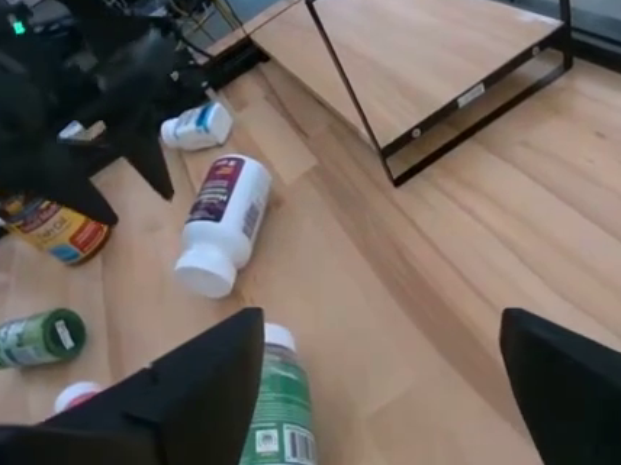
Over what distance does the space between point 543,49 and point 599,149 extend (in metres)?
0.11

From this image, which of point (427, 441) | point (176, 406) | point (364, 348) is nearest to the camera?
point (176, 406)

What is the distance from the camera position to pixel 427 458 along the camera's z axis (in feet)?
0.89

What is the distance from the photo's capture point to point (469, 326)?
1.015 feet

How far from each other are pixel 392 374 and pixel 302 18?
520 mm

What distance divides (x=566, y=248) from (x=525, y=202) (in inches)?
2.11

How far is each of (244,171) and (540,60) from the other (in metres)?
0.30

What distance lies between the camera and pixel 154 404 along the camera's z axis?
64 millimetres

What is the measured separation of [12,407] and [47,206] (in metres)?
0.21

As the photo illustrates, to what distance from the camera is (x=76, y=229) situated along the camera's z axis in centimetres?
56.5

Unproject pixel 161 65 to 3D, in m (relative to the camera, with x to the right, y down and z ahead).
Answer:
(-0.088, -0.099, 0.289)

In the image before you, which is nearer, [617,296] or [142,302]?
[617,296]

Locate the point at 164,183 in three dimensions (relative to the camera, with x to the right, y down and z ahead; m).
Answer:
(-0.104, -0.035, 0.348)

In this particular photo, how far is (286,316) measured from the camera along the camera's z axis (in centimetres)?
38.8

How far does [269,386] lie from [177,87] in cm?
56.4

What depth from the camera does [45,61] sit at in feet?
0.97

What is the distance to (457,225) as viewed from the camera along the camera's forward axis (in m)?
0.37

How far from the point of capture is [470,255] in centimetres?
34.4

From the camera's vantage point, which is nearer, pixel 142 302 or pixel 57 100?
pixel 57 100

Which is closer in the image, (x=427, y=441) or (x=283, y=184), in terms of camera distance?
(x=427, y=441)

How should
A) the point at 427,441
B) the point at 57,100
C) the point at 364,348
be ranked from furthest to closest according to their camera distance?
the point at 364,348, the point at 57,100, the point at 427,441

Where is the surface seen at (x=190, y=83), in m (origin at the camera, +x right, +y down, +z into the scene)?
(-0.177, -0.223, 0.722)

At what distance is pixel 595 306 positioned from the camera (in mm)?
279
